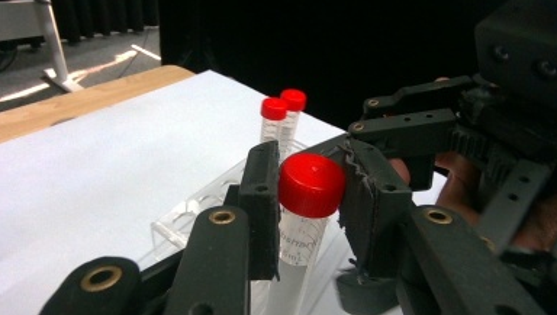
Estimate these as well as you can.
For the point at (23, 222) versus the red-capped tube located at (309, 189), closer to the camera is the red-capped tube located at (309, 189).
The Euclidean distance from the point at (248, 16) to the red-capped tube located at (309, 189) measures 1.319 m.
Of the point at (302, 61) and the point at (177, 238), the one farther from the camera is the point at (302, 61).
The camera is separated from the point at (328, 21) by 1.080 m.
